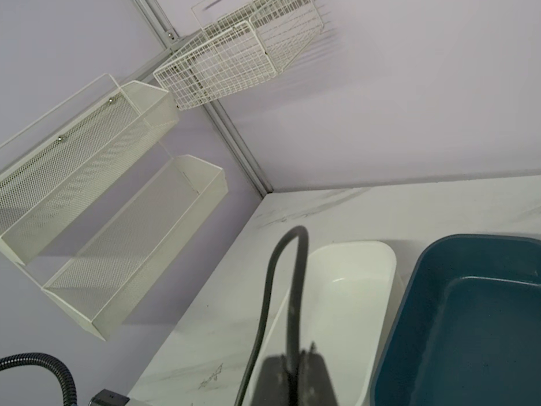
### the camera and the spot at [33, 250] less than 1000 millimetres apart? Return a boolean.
True

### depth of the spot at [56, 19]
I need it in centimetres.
69.3

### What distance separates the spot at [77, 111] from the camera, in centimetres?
71.9

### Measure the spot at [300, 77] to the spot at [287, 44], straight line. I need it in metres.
0.083

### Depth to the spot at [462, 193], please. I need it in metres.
0.632

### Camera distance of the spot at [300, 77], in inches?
28.8

